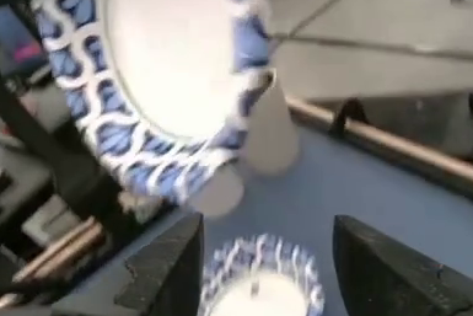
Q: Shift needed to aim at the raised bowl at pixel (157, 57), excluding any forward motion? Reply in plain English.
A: Translate 0.06 m left and 0.03 m up.
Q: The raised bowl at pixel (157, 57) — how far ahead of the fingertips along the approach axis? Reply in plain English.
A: Around 0.16 m forward.
